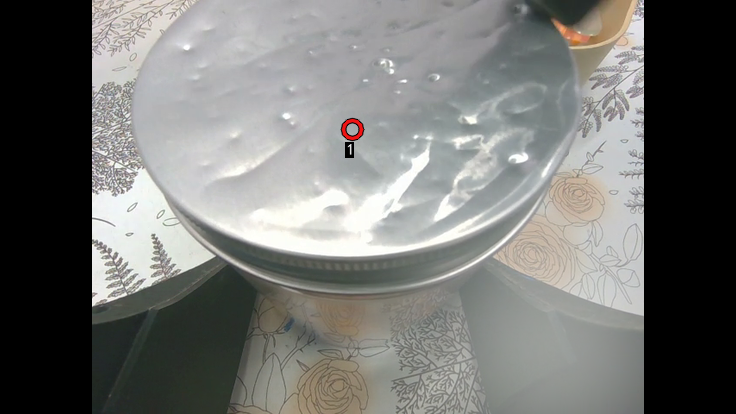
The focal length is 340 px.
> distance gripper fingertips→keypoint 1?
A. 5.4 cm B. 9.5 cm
B
